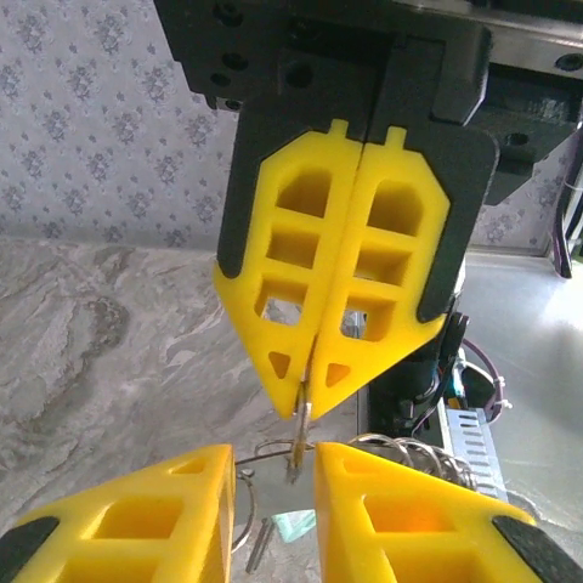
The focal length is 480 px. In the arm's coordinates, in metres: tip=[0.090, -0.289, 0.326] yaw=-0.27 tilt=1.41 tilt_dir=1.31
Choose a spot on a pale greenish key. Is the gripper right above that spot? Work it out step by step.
Pale greenish key: pixel (290, 526)
Where the gripper would land: below the image
Offset right in the image ≈ 0.010 m
Offset up in the image ≈ 0.159 m
Image right, in the arm's axes = (cos(yaw), sin(yaw)) = (cos(-0.27), sin(-0.27)) = (0.964, -0.267)
Image up, in the arm's axes = (-sin(yaw), cos(yaw)) = (0.267, 0.964)
Move = offset right × image right + offset up × image up = 0.010 × (0.964, -0.267) + 0.159 × (0.267, 0.964) = (0.052, 0.151) m
Goal = tip + move = (0.090, -0.289) + (0.052, 0.151) = (0.142, -0.138) m
Distance to move = √(0.052² + 0.151²) = 0.160 m
Lined up (within 0.02 m)? 0.160 ≥ 0.02, so no
